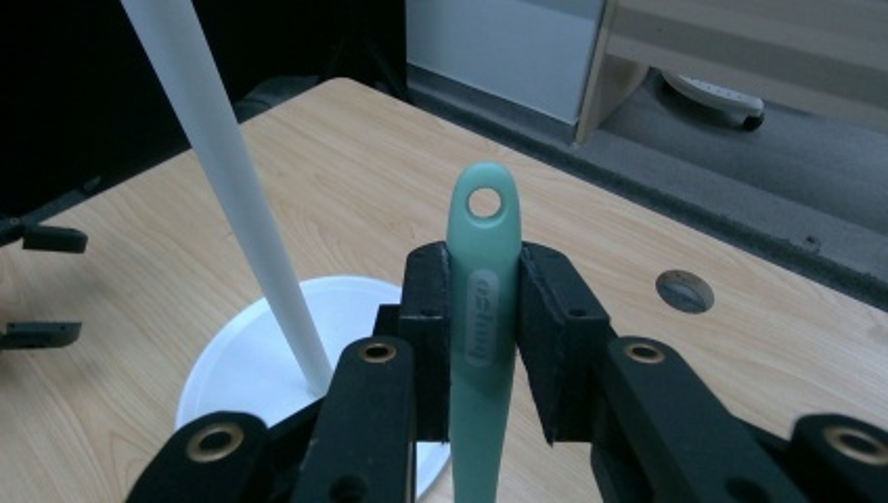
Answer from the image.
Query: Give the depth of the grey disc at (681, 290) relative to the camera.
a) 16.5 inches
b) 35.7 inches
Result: a)
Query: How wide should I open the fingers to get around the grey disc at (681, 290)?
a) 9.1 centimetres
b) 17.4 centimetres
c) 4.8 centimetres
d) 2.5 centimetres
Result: c)
